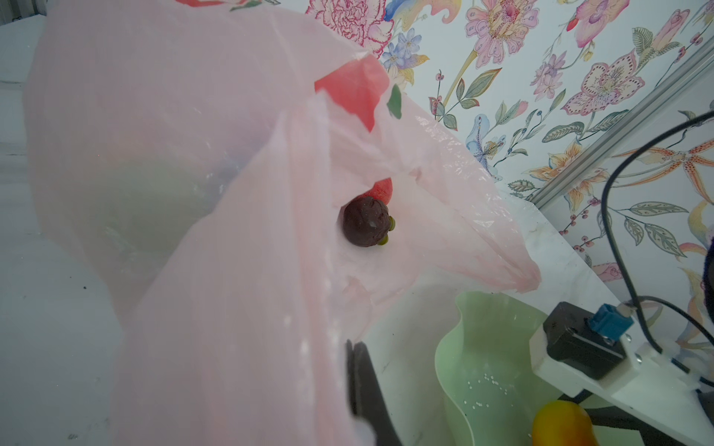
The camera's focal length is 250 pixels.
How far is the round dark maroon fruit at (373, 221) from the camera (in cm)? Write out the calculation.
Actual span ≈ 5.8 cm
Edges: (343, 221), (391, 221)
Span in pixels = 391 - 343 = 48 px
Depth = focal length × actual span / span in pixels = 250 × 5.8 / 48 = 30.2 cm
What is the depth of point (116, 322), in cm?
16.5
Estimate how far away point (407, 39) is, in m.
0.482
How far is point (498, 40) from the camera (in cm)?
50.9
